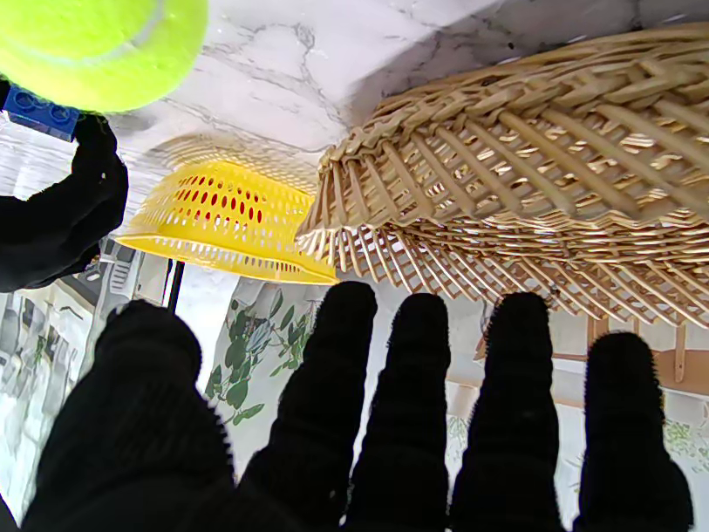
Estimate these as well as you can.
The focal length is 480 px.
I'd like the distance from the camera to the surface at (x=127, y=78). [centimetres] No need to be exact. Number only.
14

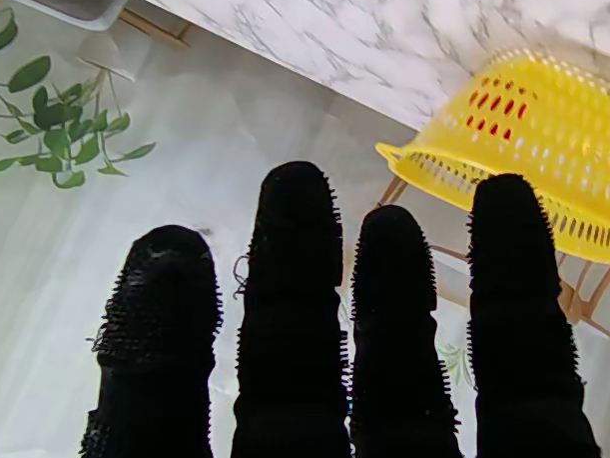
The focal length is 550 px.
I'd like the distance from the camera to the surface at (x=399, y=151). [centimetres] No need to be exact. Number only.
29

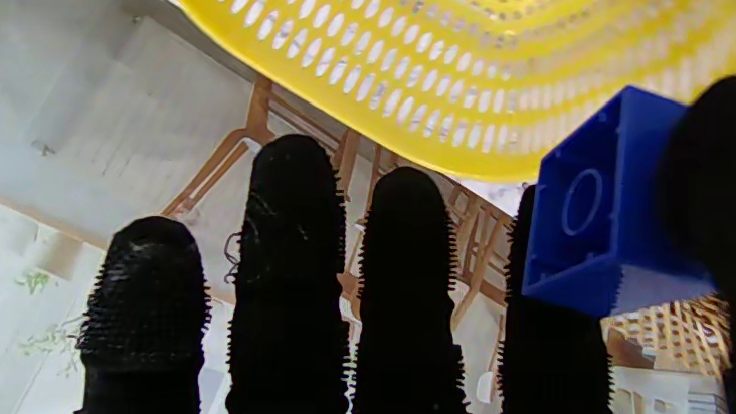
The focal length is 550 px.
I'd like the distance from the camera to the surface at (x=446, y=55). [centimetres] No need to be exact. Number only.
25

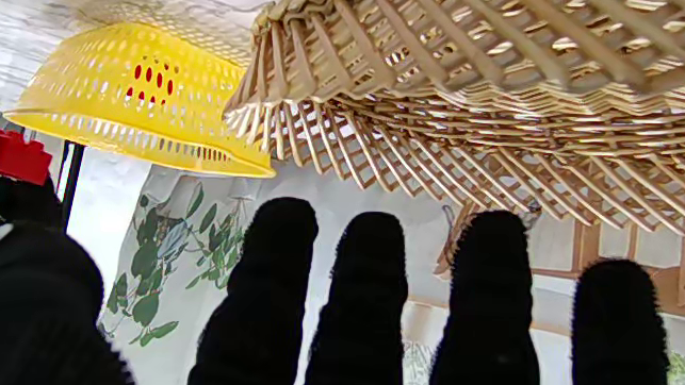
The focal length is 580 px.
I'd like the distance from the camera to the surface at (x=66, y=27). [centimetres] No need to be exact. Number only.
39

